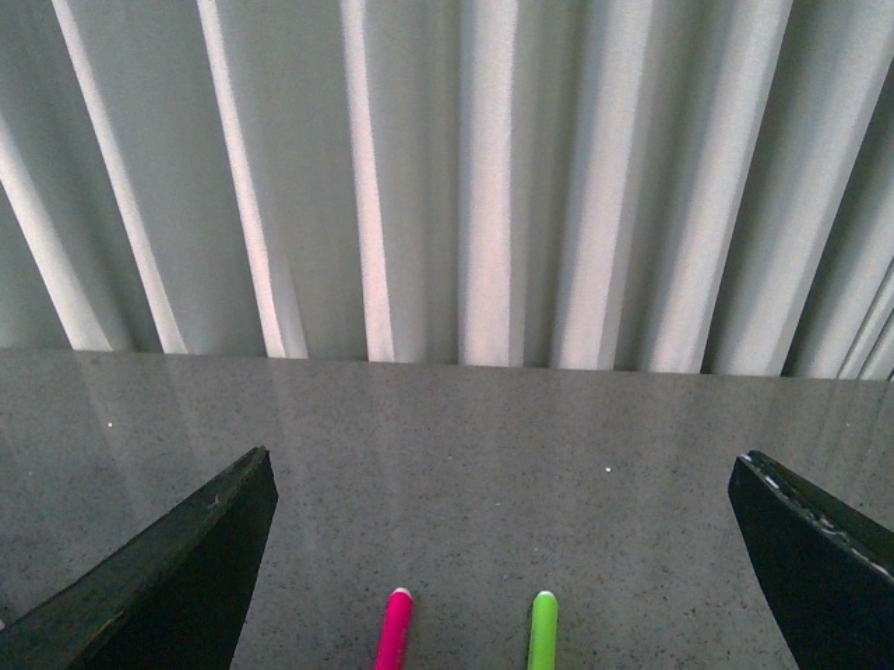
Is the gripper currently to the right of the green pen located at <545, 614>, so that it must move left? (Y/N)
N
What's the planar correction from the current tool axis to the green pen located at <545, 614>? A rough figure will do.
right by 6 cm, down by 26 cm
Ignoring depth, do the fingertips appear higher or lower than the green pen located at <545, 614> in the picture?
higher
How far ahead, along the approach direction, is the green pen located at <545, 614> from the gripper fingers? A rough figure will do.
15 cm
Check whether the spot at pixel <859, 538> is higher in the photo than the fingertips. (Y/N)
N
